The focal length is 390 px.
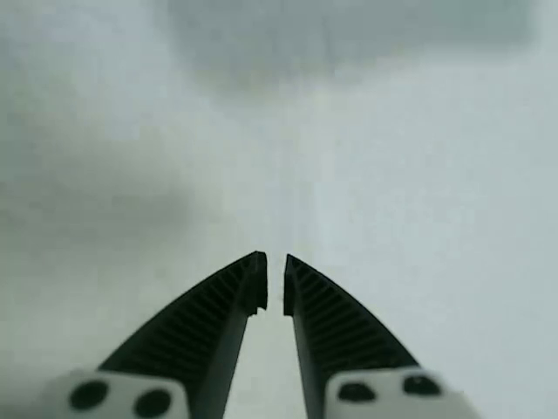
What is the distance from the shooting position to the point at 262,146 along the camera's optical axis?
17.1cm

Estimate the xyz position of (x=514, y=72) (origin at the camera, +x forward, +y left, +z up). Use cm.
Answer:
(17.9, -10.2, 6.2)

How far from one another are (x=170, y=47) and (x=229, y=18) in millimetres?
27

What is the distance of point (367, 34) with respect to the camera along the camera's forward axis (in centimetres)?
17.0

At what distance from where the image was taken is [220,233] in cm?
17.4

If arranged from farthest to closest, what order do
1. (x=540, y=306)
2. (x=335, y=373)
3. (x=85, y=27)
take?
1. (x=540, y=306)
2. (x=85, y=27)
3. (x=335, y=373)

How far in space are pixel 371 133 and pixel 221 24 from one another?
0.08 meters

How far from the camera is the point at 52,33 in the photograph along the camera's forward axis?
15.8cm

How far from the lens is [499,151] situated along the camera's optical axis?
0.598 ft

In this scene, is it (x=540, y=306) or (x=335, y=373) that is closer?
(x=335, y=373)

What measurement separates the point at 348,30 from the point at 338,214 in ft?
0.26

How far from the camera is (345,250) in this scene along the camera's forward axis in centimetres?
18.0

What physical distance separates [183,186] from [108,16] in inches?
2.92

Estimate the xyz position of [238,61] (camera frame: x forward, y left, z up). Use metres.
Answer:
(0.167, 0.021, 0.063)

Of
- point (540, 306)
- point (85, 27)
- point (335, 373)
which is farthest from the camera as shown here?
point (540, 306)

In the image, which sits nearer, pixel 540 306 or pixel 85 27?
pixel 85 27

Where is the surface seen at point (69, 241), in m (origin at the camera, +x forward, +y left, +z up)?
(0.167, 0.093, -0.013)

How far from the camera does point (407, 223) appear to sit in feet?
0.60

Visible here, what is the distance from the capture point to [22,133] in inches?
6.33

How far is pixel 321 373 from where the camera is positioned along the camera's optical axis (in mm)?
82

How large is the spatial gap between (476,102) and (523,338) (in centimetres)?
11.6

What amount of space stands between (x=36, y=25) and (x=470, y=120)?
0.616 ft

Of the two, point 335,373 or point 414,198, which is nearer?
point 335,373
